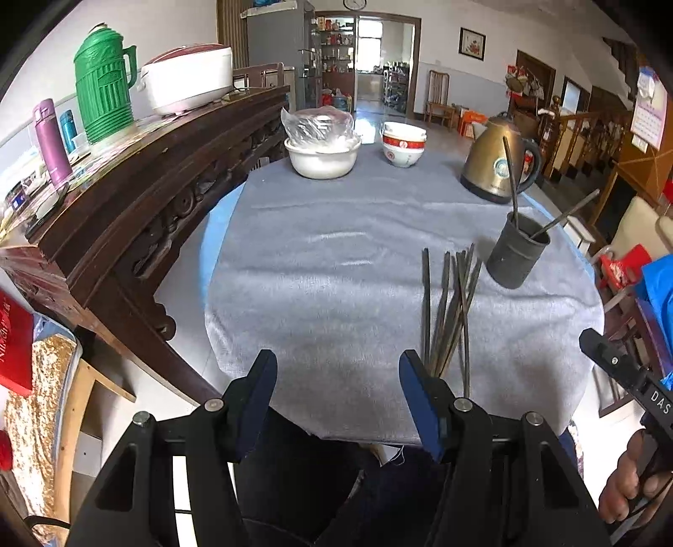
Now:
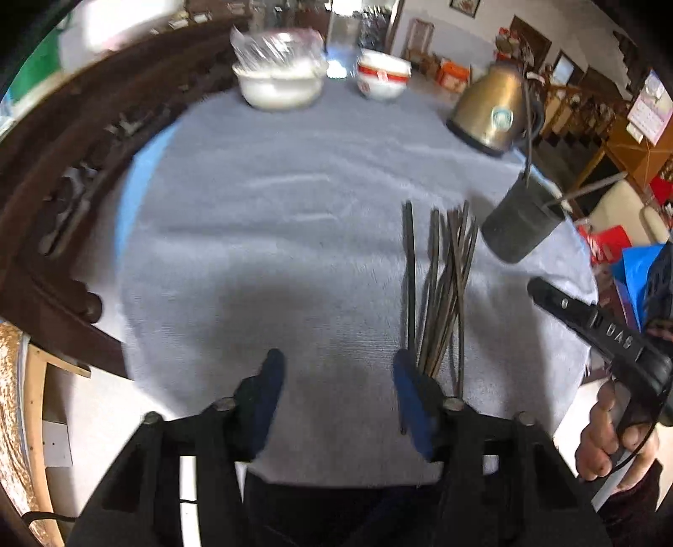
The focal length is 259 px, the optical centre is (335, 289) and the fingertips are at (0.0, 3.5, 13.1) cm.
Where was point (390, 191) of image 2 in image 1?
[413, 242]
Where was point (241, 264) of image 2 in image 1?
[302, 293]
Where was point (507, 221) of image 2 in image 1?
[504, 254]
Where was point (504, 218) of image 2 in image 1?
[501, 253]
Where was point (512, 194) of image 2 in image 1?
[505, 232]
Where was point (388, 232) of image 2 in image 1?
[412, 272]
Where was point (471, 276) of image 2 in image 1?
[476, 299]
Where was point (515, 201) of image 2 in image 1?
[508, 237]
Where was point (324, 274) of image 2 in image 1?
[363, 302]
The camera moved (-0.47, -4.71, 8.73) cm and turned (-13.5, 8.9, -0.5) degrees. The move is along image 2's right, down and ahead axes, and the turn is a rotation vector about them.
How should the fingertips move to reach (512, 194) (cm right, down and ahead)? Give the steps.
Same point in image 1: (505, 232)
Lens distortion: too large to triangulate
Estimated depth ≈ 22.0 cm
Right of the camera ≈ 19.3 cm
Down from the camera ≈ -10.3 cm
Offset = (right, down, depth) − fingertips = (19.3, -10.3, 22.0) − (0.0, 3.5, 13.1) = (19.3, -13.8, 8.9) cm
Would the fingertips close on that exact spot? no
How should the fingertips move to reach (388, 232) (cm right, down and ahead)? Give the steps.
Same point in image 1: (412, 272)
Lens distortion: small
Corrected for the turn = (412, 272) rotated by (13.5, -8.9, 0.5) degrees = (372, 211)
Parallax in y = 211 − 232 = -21 px
Pixels from centre = 211 − 289 = -78 px
Depth = (focal length × move down − pixels from centre × move ahead) / parallax = (259 × (-4.71) − (-78) × 8.73) / (-21) = (-1219.89 − (-680.94)) / (-21) = -538.95 / (-21) = 25.7 cm
Right of the camera ≈ 5.4 cm
Down from the camera ≈ -5.8 cm
Offset = (right, down, depth) − fingertips = (5.4, -5.8, 25.7) − (0.0, 3.5, 13.1) = (5.4, -9.3, 12.6) cm
Would the fingertips close on that exact spot? no
